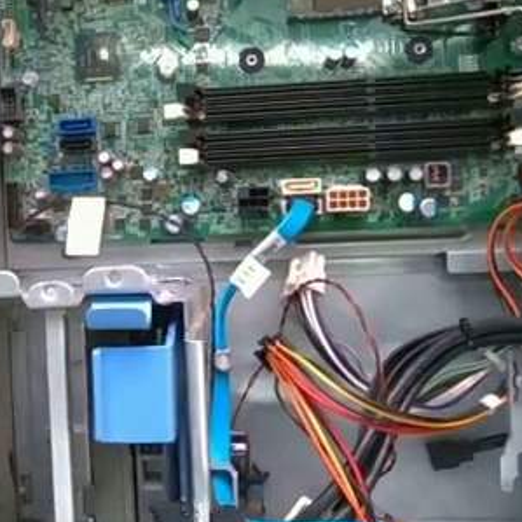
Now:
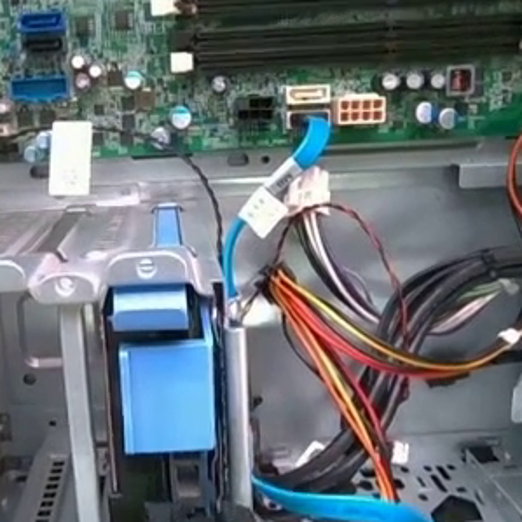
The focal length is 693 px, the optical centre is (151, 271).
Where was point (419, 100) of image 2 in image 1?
[403, 192]
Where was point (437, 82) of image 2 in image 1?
[415, 175]
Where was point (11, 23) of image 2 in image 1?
[52, 128]
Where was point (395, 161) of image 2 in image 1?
[388, 249]
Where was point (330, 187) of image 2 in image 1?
[327, 270]
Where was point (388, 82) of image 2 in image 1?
[371, 175]
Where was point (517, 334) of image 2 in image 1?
[498, 400]
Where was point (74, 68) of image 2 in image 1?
[100, 163]
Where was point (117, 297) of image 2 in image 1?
[94, 305]
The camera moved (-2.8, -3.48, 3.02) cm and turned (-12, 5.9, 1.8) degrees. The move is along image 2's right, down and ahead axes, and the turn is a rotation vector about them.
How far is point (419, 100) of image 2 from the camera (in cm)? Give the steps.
Match in image 1: (403, 192)
Lens distortion: small
With the camera's turn undone = (403, 192) rotated by (12, -5.9, -1.8) degrees = (330, 37)
Parallax in x = 330 − 419 = -89 px
Pixels from centre = 330 − 151 = 179 px
Depth = (focal length × move right − pixels from centre × move ahead) / parallax = (693 × (-2.8) − 179 × 3.02) / (-89) = (-1940.4 − 540.58) / (-89) = -2480.98 / (-89) = 27.9 cm
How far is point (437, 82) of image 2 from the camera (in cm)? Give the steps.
Match in image 1: (415, 175)
Lens distortion: small
With the camera's turn undone = (415, 175) rotated by (12, -5.9, -1.8) degrees = (342, 19)
Parallax in x = 342 − 437 = -95 px
Pixels from centre = 342 − 151 = 191 px
Depth = (focal length × move right − pixels from centre × move ahead) / parallax = (693 × (-2.8) − 191 × 3.02) / (-95) = (-1940.4 − 576.82) / (-95) = -2517.22 / (-95) = 26.5 cm
